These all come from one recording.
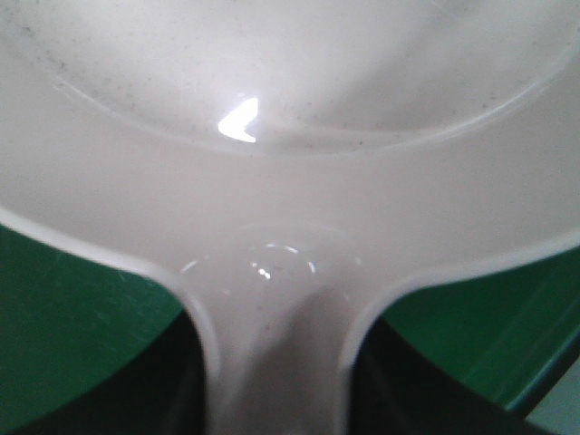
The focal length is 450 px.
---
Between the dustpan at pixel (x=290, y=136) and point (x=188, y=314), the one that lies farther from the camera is the dustpan at pixel (x=290, y=136).
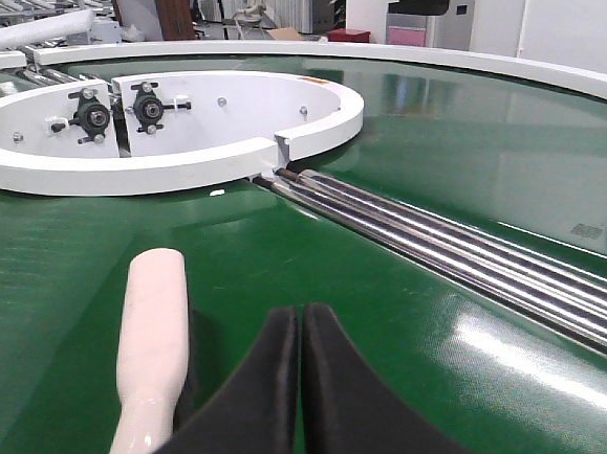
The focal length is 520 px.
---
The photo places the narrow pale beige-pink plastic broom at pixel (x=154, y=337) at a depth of 286 mm.
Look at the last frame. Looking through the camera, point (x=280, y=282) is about 438 mm away.
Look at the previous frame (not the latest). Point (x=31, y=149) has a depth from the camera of 108 mm.
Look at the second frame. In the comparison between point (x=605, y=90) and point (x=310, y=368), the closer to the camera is point (x=310, y=368).
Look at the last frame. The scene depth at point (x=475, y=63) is 1321 mm.
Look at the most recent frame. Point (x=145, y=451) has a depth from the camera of 211 mm.
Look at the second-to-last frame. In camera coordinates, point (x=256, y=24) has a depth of 124 mm.
